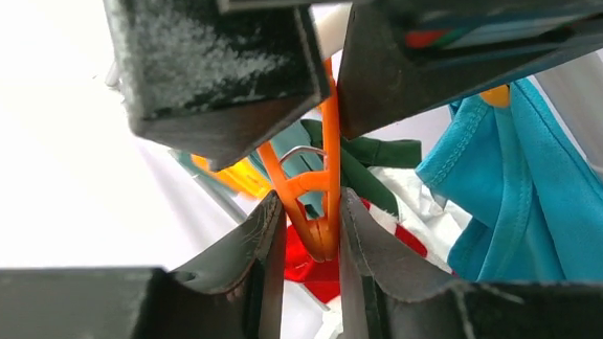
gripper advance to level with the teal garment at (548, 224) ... 0.4 inches
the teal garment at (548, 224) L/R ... right
